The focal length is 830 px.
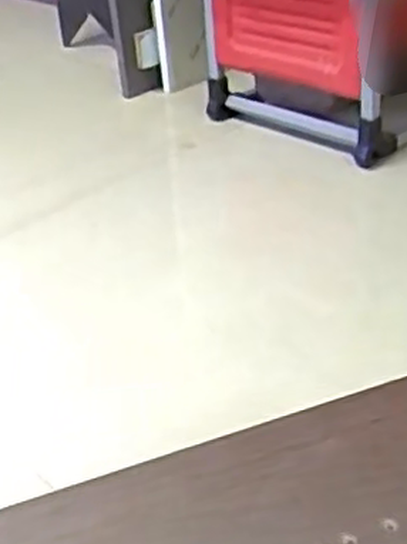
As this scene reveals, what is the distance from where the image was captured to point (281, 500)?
0.47m

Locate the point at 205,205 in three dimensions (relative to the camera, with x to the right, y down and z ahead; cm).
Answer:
(0.3, -10.0, 125.0)

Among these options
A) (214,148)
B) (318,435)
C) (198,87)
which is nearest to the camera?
(318,435)

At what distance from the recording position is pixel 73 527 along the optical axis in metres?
0.46

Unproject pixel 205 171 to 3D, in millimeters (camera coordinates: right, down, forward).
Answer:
(3, -158, 1305)

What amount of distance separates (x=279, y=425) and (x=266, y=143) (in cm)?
92.8

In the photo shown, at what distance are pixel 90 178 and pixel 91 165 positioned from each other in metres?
0.04

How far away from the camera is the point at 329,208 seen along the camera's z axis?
3.996ft

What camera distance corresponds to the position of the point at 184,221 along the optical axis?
1.24 metres

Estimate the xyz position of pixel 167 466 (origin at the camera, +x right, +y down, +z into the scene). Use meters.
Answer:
(-0.022, 0.114, 0.492)

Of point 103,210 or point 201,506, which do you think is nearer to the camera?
point 201,506

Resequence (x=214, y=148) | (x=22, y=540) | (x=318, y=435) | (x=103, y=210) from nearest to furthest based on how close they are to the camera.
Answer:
(x=22, y=540) < (x=318, y=435) < (x=103, y=210) < (x=214, y=148)

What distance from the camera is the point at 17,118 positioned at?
1.53 meters

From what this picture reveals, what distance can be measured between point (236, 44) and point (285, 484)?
105.1 centimetres

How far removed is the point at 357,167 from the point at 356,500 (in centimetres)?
87.0

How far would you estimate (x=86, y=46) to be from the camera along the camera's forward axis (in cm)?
198.2

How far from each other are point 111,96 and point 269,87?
34.4 cm

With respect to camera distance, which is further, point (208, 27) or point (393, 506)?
point (208, 27)

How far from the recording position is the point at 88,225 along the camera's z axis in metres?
1.21

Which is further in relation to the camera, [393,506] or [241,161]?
[241,161]

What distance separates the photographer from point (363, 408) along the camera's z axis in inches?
20.34

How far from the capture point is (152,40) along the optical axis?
1.61 metres

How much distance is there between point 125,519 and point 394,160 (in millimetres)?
946
